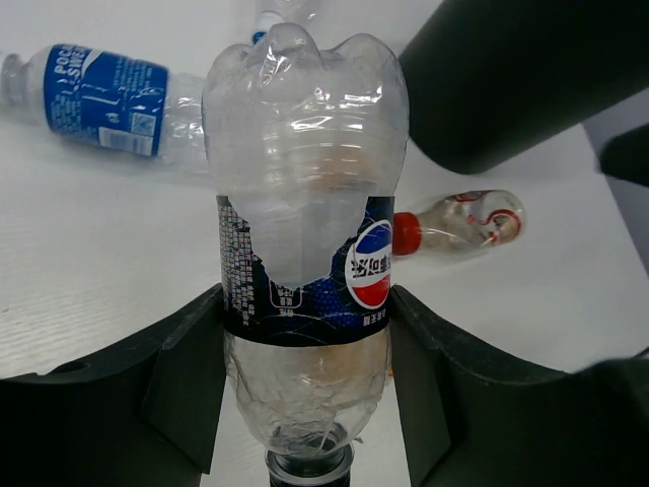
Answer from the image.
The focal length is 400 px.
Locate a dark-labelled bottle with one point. (305,203)
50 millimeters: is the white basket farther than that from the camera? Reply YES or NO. I can't tell, because I don't see any white basket.
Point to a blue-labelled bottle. (102,96)
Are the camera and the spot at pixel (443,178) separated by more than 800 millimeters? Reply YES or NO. NO
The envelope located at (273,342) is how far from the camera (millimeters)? The camera can't see the envelope from here.
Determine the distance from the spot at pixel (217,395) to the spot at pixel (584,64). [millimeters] roughly 340 millimeters
